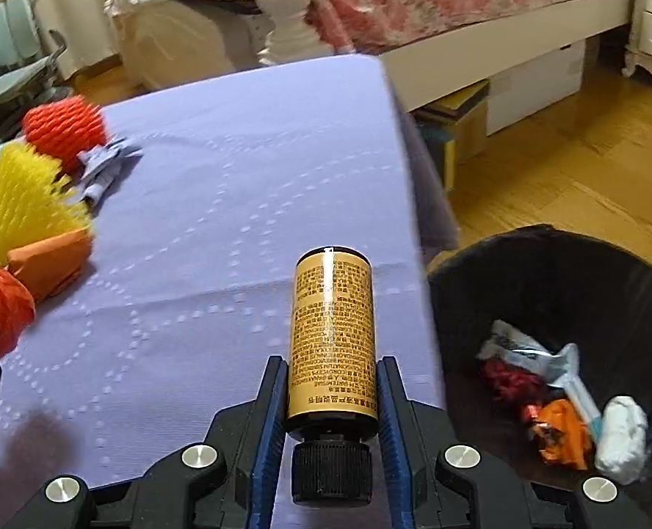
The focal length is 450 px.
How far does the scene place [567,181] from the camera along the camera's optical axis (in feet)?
3.627

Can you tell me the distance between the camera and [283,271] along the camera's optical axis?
0.199 metres

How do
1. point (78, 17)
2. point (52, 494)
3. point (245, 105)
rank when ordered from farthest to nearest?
point (78, 17), point (245, 105), point (52, 494)

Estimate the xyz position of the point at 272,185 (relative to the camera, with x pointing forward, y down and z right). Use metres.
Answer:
(0.245, -0.043, -0.029)

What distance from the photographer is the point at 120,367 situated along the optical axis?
0.581 ft

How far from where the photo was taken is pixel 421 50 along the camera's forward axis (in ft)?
2.919

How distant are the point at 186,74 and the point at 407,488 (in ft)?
4.790

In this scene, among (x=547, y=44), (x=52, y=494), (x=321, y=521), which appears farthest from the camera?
(x=547, y=44)

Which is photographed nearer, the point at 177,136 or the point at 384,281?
the point at 384,281

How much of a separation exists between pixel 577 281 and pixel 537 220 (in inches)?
28.62

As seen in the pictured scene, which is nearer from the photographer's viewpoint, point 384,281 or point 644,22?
point 384,281

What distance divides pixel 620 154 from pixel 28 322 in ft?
4.870

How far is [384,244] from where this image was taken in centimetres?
19.9

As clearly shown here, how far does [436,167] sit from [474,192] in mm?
122

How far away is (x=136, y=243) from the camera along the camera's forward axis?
0.234m

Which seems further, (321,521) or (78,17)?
(78,17)

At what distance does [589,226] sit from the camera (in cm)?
98.7

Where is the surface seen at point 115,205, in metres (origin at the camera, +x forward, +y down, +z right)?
(0.267, -0.038, -0.135)

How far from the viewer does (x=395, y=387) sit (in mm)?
103

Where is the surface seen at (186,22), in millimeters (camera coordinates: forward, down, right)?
(1048, -646, -377)

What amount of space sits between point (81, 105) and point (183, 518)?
338 millimetres

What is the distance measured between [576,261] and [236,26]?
33.27 inches

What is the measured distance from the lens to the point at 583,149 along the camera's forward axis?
1.198m
